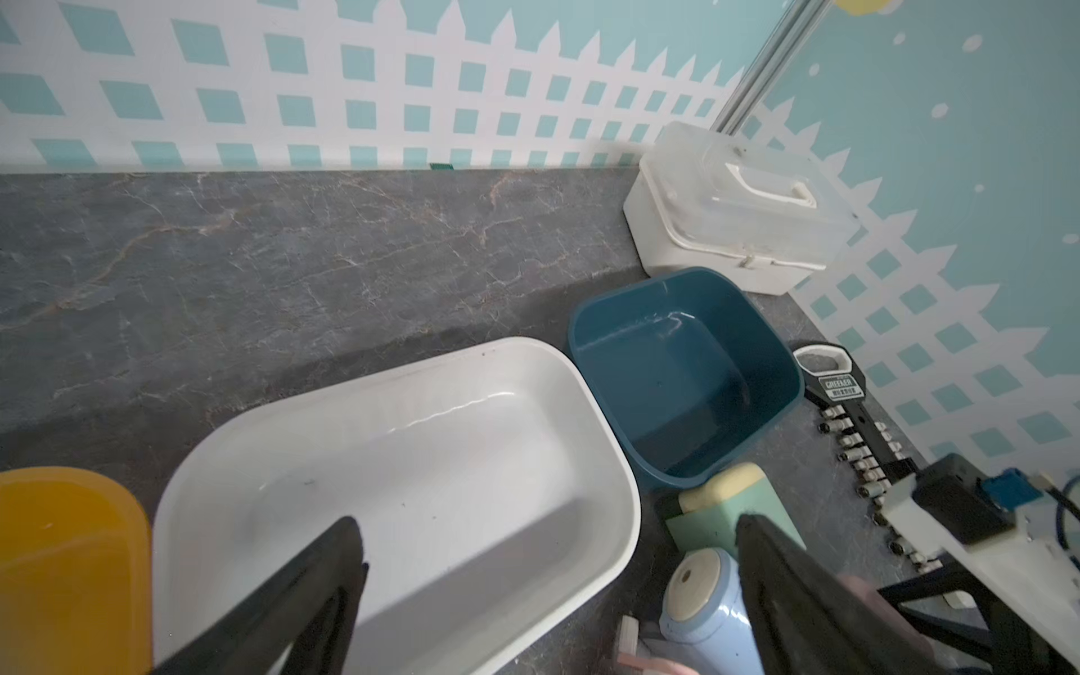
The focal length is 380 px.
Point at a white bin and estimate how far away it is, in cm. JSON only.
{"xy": [733, 207], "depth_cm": 40.9}
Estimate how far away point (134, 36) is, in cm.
29.6
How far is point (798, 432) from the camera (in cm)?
43.3
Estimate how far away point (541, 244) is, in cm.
45.6
